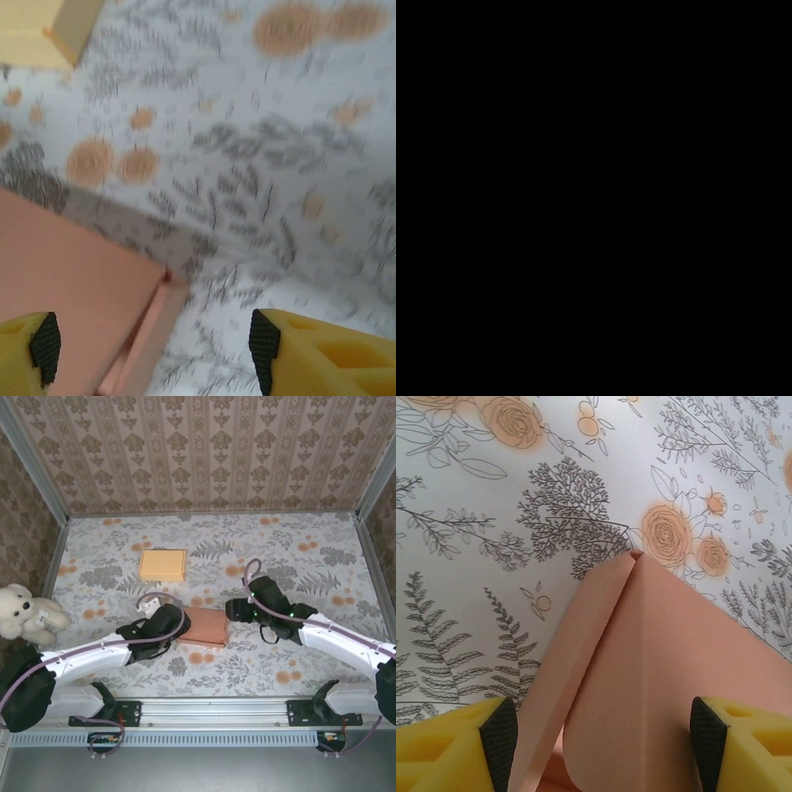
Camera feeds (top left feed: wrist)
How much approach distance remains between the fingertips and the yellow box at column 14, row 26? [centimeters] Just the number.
23.7
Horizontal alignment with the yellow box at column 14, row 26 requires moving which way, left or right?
left
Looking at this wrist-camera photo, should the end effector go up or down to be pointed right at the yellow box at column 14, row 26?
up
